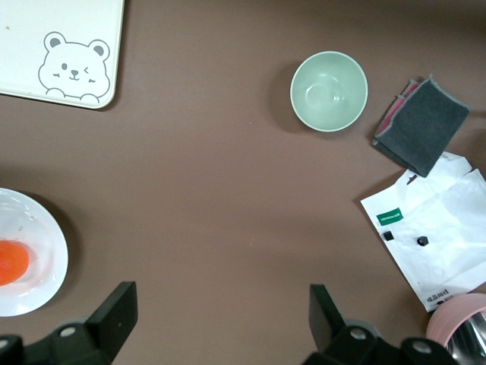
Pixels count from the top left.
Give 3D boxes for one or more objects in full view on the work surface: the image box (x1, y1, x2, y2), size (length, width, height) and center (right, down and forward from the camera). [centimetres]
green bowl: [290, 51, 368, 132], [11.9, 11.2, 5.0], [13.6, -14.4, 47.9] cm

